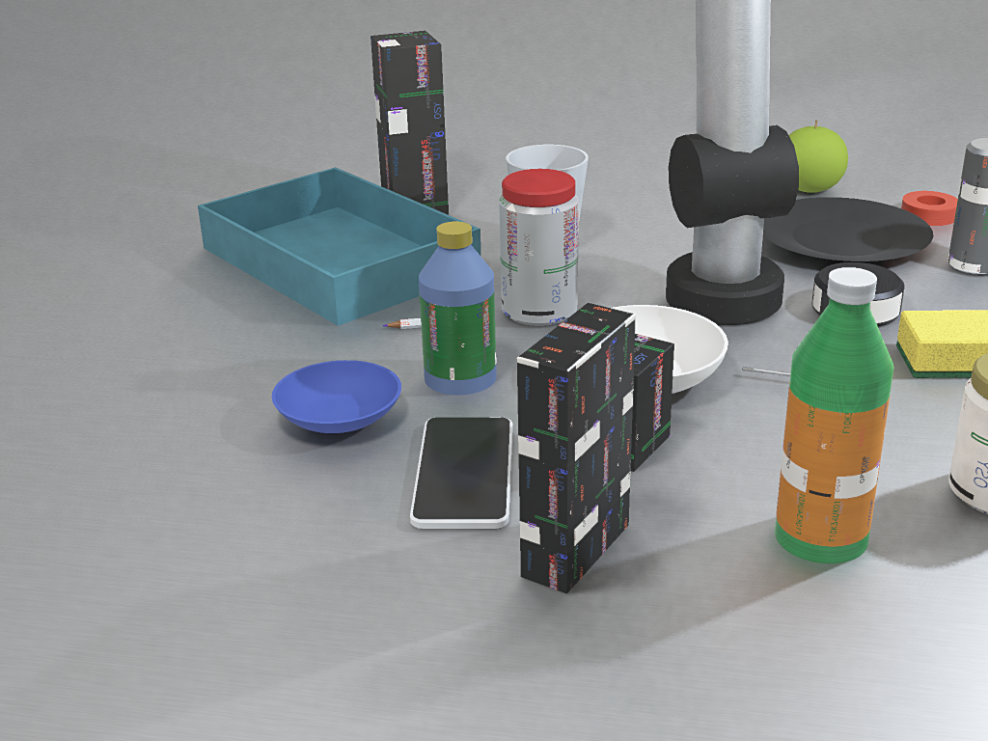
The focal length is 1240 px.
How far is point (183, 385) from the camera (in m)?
1.128
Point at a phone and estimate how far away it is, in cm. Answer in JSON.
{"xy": [463, 474], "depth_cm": 97.2}
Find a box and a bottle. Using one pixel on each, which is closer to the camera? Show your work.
Box: at (575, 444), depth ≈ 80.4 cm
Bottle: at (457, 315), depth ≈ 106.3 cm
Compare the depths: 80.4 < 106.3
Closer to the camera: box
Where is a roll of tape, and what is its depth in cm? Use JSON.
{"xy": [931, 206], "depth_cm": 141.9}
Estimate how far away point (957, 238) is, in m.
1.291
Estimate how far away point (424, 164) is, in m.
1.436
